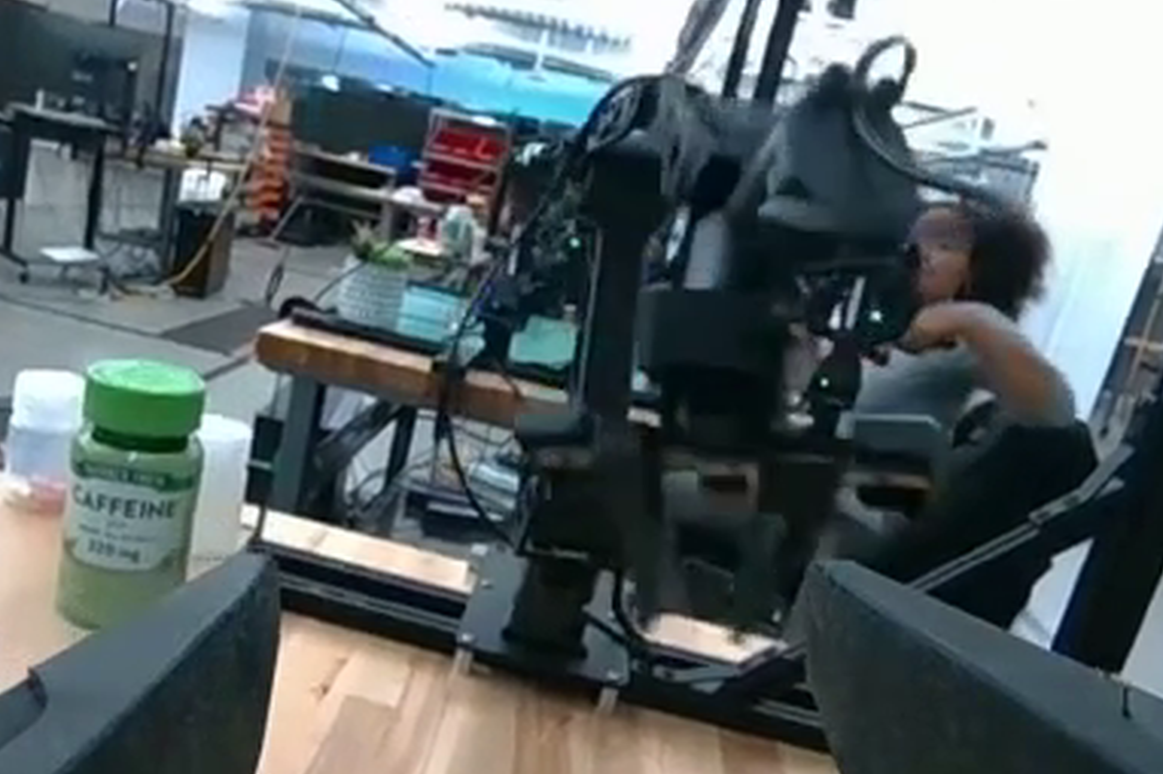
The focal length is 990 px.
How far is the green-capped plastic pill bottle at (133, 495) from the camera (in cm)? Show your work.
Physical size ≈ 4.6 cm
Edge pixels: (70, 488), (194, 502)
Size in pixels = √((194 - 70)² + (502 - 488)²) = 125 px
Distance from the camera = focal length · physical size / size in pixels = 990 · 4.6 / 125 = 36.4 cm
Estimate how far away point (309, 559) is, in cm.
82.4
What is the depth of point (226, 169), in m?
5.51
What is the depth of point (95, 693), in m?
0.07
